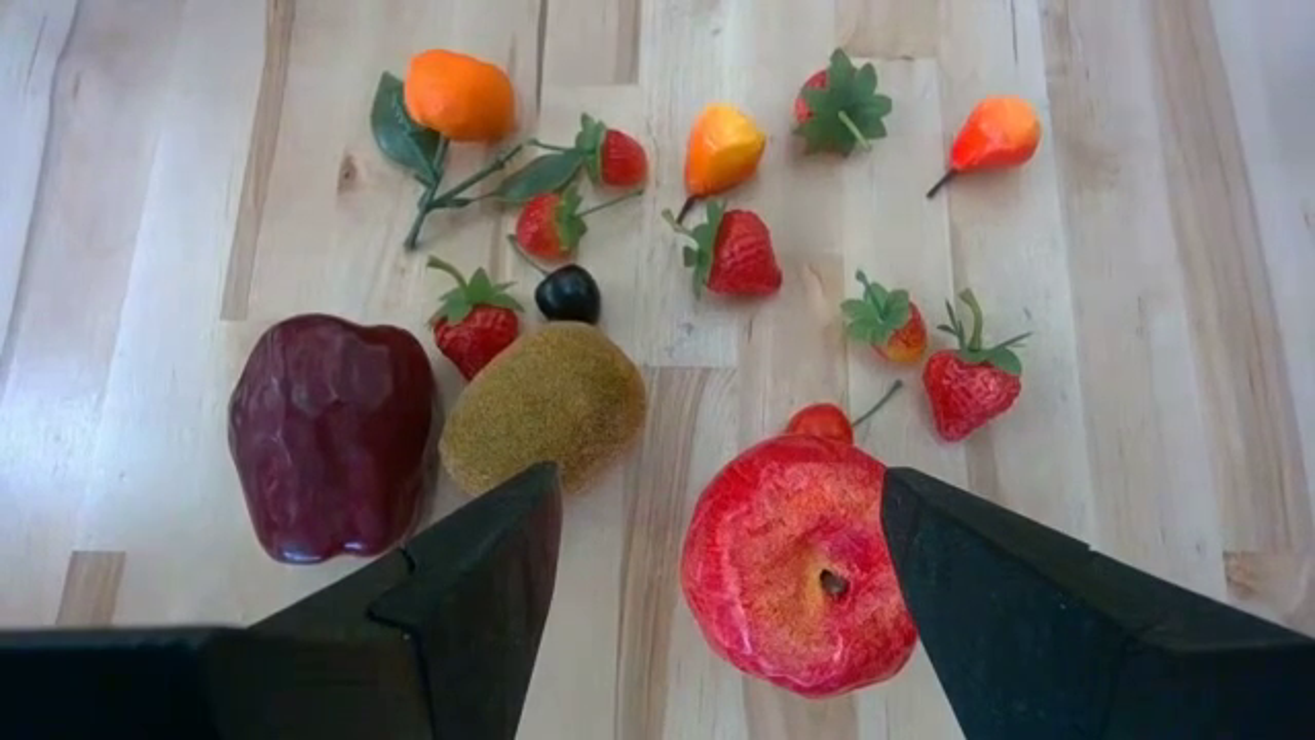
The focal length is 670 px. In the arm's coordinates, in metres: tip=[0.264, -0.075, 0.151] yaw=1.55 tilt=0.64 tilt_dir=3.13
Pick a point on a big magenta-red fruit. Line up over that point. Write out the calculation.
Big magenta-red fruit: pixel (335, 414)
Where the gripper would land: (701, 530)
Offset right in the image ≈ -0.115 m
Offset up in the image ≈ 0.036 m
Image right, in the arm's axes = (cos(yaw), sin(yaw)) = (cos(1.55), sin(1.55)) = (0.021, 1.000)
Image up, in the arm's axes = (-sin(yaw), cos(yaw)) = (-1.000, 0.021)
Move = offset right × image right + offset up × image up = -0.115 × (0.021, 1.000) + 0.036 × (-1.000, 0.021) = (-0.038, -0.114) m
New position = tip + move = (0.264, -0.075) + (-0.038, -0.114) = (0.226, -0.189) m
Length of the move = √((-0.038)² + (-0.114)²) = 0.120 m
Lined up before the move (within 0.02 m)? 0.120 ≥ 0.02, so no
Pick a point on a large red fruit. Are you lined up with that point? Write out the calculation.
Large red fruit: pixel (787, 572)
Where the gripper would land: (701, 530)
Offset right in the image ≈ 0.023 m
Offset up in the image ≈ -0.012 m
Image right, in the arm's axes = (cos(yaw), sin(yaw)) = (cos(1.55), sin(1.55)) = (0.021, 1.000)
Image up, in the arm's axes = (-sin(yaw), cos(yaw)) = (-1.000, 0.021)
Move = offset right × image right + offset up × image up = 0.023 × (0.021, 1.000) + (-0.012) × (-1.000, 0.021) = (0.012, 0.023) m
New position = tip + move = (0.264, -0.075) + (0.012, 0.023) = (0.276, -0.052) m
Length of the move = √(0.012² + 0.023²) = 0.026 m
Lined up (within 0.02 m)? 0.026 ≥ 0.02, so no
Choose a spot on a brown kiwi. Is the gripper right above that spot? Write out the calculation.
Brown kiwi: pixel (549, 403)
Where the gripper would land: (701, 530)
Offset right in the image ≈ -0.048 m
Offset up in the image ≈ 0.040 m
Image right, in the arm's axes = (cos(yaw), sin(yaw)) = (cos(1.55), sin(1.55)) = (0.021, 1.000)
Image up, in the arm's axes = (-sin(yaw), cos(yaw)) = (-1.000, 0.021)
Move = offset right × image right + offset up × image up = -0.048 × (0.021, 1.000) + 0.040 × (-1.000, 0.021) = (-0.041, -0.047) m
New position = tip + move = (0.264, -0.075) + (-0.041, -0.047) = (0.223, -0.122) m
Length of the move = √((-0.041)² + (-0.047)²) = 0.062 m
Lined up (within 0.02 m)? 0.062 ≥ 0.02, so no
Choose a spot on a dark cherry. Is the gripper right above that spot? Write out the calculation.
Dark cherry: pixel (568, 297)
Where the gripper would land: (701, 530)
Offset right in the image ≈ -0.049 m
Offset up in the image ≈ 0.089 m
Image right, in the arm's axes = (cos(yaw), sin(yaw)) = (cos(1.55), sin(1.55)) = (0.021, 1.000)
Image up, in the arm's axes = (-sin(yaw), cos(yaw)) = (-1.000, 0.021)
Move = offset right × image right + offset up × image up = -0.049 × (0.021, 1.000) + 0.089 × (-1.000, 0.021) = (-0.090, -0.047) m
New position = tip + move = (0.264, -0.075) + (-0.090, -0.047) = (0.174, -0.122) m
Length of the move = √((-0.090)² + (-0.047)²) = 0.102 m
Lined up (within 0.02 m)? 0.102 ≥ 0.02, so no
